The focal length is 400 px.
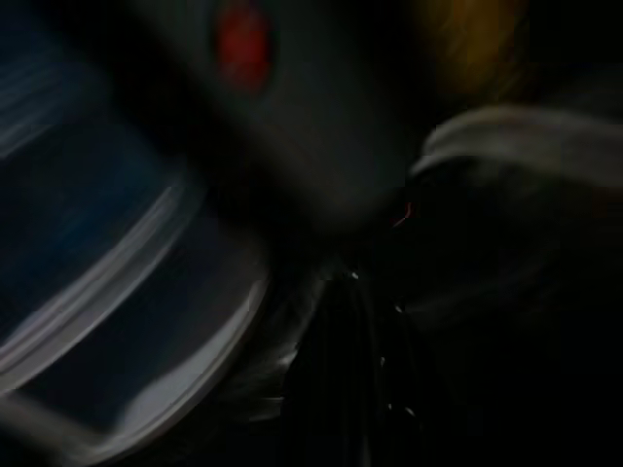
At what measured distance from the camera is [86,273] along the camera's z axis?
25.1cm

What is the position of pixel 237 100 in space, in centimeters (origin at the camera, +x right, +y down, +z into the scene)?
(-5.6, -9.3, 28.6)

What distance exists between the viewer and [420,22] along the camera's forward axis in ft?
1.083

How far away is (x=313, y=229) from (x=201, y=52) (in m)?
0.174

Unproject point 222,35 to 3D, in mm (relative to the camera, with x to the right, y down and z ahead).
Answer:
(-61, -127, 259)

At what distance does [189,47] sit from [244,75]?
42 millimetres

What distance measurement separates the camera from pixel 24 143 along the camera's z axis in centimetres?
34.0

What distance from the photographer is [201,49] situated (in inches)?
10.54

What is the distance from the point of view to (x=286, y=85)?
0.909 feet

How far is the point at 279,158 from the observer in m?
0.316

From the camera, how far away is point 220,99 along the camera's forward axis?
0.293 meters

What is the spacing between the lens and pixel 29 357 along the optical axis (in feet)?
0.795

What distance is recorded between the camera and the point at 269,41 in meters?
0.262

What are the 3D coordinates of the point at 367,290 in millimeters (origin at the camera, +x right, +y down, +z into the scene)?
(13, 15, 95)

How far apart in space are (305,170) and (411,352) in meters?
0.252
